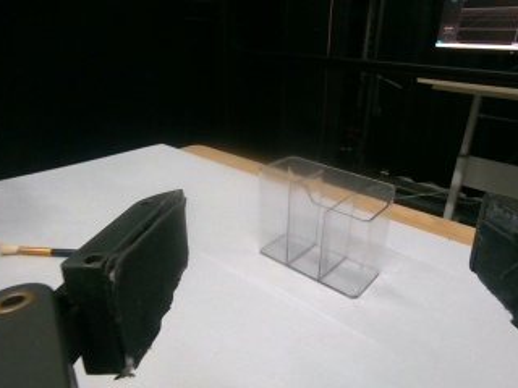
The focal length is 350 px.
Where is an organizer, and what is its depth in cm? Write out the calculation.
Position in the image: (334, 238)
Edge pixels: (261, 208), (382, 244)
Apparent size = √((382 - 261)² + (244 - 208)²) = 126 px
Physical size ≈ 12.9 cm
Depth = focal length × physical size / apparent size = 350 × 12.9 / 126 = 35.8 cm
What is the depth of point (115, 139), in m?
1.320
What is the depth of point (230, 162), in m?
0.732
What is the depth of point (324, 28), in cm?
157.4
